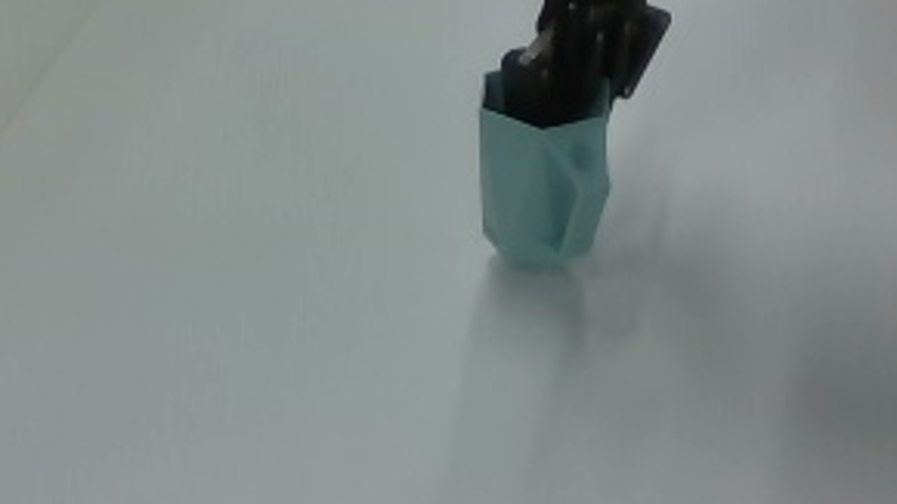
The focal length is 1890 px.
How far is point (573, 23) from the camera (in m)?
1.105
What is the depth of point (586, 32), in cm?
111.6
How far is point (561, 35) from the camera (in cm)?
110.6
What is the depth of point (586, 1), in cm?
110.3
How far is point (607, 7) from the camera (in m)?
1.120
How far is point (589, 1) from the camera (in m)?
1.105
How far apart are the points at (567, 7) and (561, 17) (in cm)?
0.6
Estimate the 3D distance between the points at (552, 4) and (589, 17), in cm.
2.5
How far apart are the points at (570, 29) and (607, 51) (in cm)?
4.6
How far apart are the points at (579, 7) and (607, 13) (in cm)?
2.9
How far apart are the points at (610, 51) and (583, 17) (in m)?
0.044
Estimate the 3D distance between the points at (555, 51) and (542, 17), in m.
0.028
